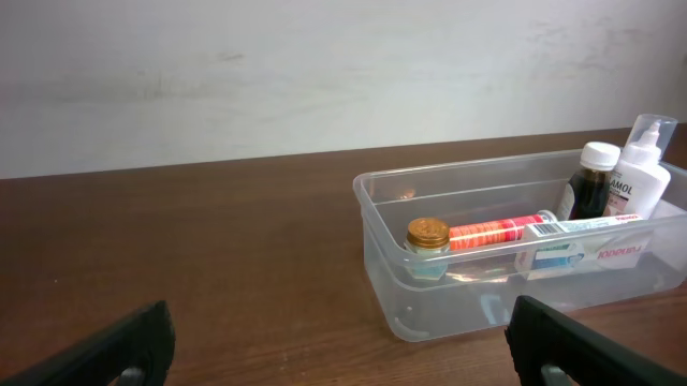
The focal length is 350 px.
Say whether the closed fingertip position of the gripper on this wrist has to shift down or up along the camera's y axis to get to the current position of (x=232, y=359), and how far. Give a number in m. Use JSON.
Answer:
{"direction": "down", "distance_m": 0.097}

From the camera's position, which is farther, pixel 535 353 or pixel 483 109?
pixel 483 109

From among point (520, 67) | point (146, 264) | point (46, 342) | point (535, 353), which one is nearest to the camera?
point (535, 353)

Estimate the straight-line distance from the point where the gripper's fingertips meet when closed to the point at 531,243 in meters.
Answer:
0.190

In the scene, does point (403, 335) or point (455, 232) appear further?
point (455, 232)

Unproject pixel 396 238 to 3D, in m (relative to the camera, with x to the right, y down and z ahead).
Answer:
(0.055, 0.048, 0.372)

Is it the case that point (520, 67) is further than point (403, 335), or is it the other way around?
point (520, 67)

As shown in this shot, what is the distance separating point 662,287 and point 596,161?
0.132 metres

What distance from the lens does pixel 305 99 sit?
57.9 cm

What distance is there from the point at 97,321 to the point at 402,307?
0.884ft

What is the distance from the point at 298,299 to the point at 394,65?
1.381 ft

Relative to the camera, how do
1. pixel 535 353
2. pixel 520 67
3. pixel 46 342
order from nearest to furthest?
pixel 535 353
pixel 46 342
pixel 520 67

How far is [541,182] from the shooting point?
0.378 m

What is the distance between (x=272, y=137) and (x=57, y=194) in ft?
1.073

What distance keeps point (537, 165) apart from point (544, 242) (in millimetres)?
158

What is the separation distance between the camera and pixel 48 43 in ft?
1.554

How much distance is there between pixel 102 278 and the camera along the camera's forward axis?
13.99 inches

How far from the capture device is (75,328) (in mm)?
301

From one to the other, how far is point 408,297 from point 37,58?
1.928 ft

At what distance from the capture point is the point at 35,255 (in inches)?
15.25

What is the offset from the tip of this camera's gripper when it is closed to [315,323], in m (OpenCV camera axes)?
(-0.025, 0.079, 0.208)

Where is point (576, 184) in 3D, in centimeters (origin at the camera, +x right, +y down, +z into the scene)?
(24.3, -0.9, 36.2)

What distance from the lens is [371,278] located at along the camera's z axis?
1.129 feet

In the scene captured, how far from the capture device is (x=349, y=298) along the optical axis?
0.328 metres

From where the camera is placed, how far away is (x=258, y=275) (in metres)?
0.357

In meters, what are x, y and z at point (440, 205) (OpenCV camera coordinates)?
(0.100, 0.012, 0.363)

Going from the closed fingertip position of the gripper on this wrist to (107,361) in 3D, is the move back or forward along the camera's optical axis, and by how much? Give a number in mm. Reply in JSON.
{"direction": "back", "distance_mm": 25}
